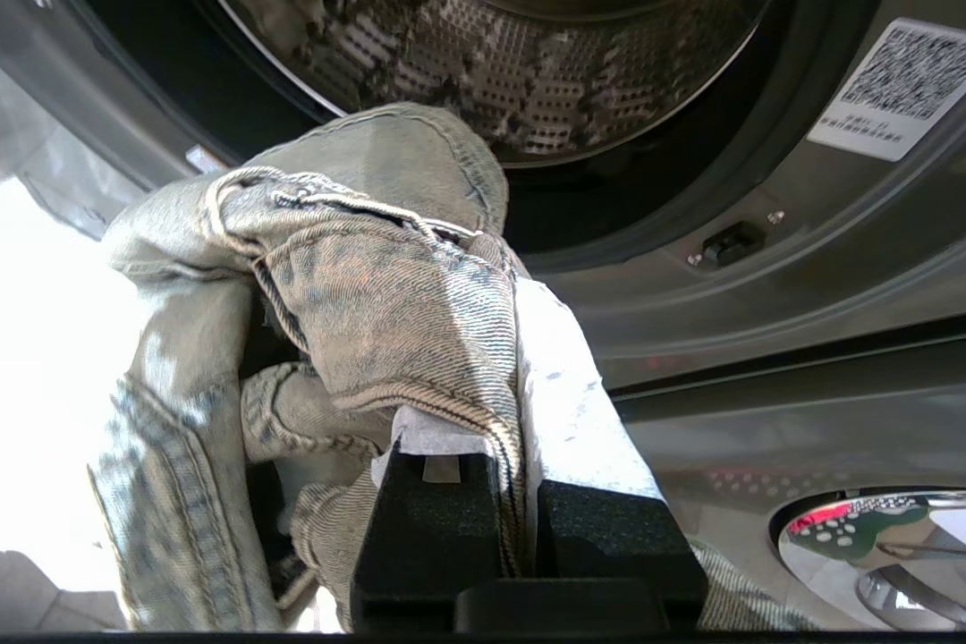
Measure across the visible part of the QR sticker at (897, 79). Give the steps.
Actual span ~ 4.4 cm
Edge pixels: (868, 50), (938, 120)
Span in the image = sqrt((938 - 868)**2 + (120 - 50)**2) = 99 px
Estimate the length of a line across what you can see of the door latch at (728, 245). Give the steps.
Actual span ~ 3.7 cm
Edge pixels: (704, 258), (760, 230)
Span in the image = sqrt((760 - 704)**2 + (258 - 230)**2) = 63 px
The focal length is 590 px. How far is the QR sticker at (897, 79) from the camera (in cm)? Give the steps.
Depth = focal length * actual span / span in the image = 590 * 4.4 / 99 = 26.2 cm
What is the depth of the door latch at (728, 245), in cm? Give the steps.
Depth = focal length * actual span / span in the image = 590 * 3.7 / 63 = 34.7 cm
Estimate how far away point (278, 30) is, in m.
0.471
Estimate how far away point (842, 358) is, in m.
0.385
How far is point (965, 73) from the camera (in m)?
0.232
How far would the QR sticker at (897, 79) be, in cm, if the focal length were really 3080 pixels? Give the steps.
Depth = focal length * actual span / span in the image = 3080 * 4.4 / 99 = 136.9 cm
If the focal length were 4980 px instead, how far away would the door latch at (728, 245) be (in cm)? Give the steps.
Depth = focal length * actual span / span in the image = 4980 * 3.7 / 63 = 292.5 cm
